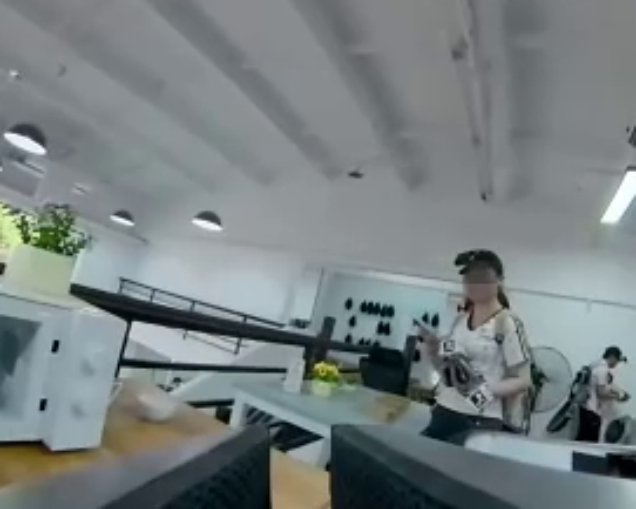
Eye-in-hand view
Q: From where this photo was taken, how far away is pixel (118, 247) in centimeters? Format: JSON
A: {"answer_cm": 703}
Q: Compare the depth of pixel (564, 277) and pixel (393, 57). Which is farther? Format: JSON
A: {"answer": "pixel (564, 277)"}
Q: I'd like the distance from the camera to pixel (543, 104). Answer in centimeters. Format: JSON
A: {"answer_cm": 294}
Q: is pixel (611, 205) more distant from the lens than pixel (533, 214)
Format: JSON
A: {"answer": false}
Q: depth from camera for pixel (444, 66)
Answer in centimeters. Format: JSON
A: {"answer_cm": 306}
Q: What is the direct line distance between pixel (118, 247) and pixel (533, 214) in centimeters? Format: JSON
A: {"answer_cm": 778}
